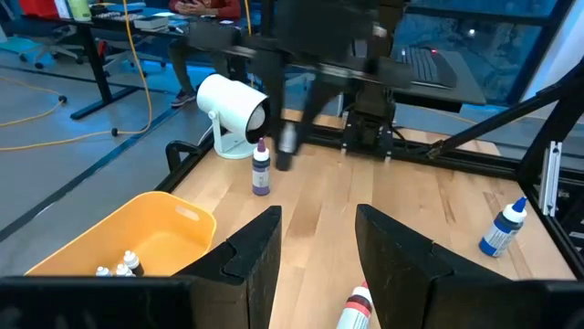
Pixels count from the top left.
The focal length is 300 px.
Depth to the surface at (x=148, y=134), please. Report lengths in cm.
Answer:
247.7 cm
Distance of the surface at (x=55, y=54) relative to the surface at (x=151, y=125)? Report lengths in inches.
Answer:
97.1 in
